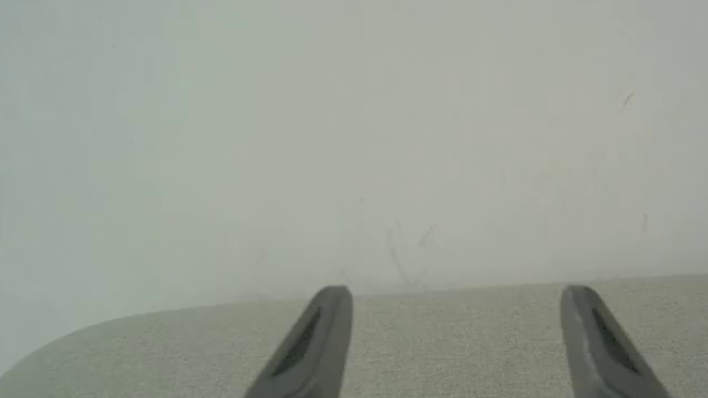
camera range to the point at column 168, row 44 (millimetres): 516
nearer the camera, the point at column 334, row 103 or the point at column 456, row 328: point at column 456, row 328
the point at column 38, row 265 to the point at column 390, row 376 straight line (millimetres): 477
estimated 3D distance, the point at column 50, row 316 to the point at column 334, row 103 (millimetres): 420
